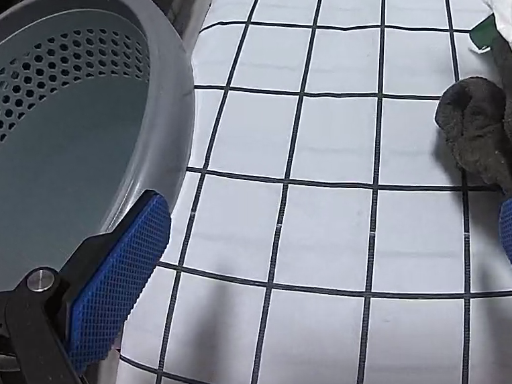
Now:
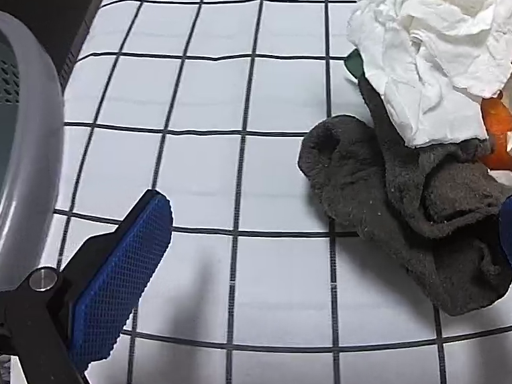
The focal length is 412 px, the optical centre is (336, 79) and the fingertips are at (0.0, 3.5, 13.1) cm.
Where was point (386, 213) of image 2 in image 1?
[509, 165]
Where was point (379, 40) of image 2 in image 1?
[508, 4]
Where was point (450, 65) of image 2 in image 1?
out of view
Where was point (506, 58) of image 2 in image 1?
out of view
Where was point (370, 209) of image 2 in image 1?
[495, 159]
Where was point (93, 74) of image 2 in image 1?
[222, 41]
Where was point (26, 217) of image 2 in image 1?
[159, 173]
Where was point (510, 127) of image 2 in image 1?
out of view
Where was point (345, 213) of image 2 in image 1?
[474, 161]
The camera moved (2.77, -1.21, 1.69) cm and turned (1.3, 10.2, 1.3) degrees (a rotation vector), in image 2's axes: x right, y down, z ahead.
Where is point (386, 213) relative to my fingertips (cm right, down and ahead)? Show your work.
Match in image 1: (509, 165)
Lens distortion: too large to triangulate
Depth by eye ≈ 13.1 cm
Right of the camera ≈ 1.7 cm
Down from the camera ≈ 4.4 cm
From the fingertips = (right, down, depth) − fingertips = (1.7, 4.4, 13.1) − (0.0, 3.5, 13.1) = (1.7, 0.9, 0.0) cm
Between the fingers? yes
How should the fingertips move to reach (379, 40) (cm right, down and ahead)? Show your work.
Match in image 1: (508, 4)
Lens distortion: too large to triangulate
Depth by eye ≈ 14.1 cm
Right of the camera = (x − centre x) × depth / focal length = (379 − 336) × 14.1 / 412 = 1.5 cm
Down from the camera = (y − centre y) × depth / focal length = (40 − 79) × 14.1 / 412 = -1.3 cm
From the fingertips = (right, down, depth) − fingertips = (1.5, -1.3, 14.1) − (0.0, 3.5, 13.1) = (1.5, -4.8, 1.0) cm
Between the fingers? no
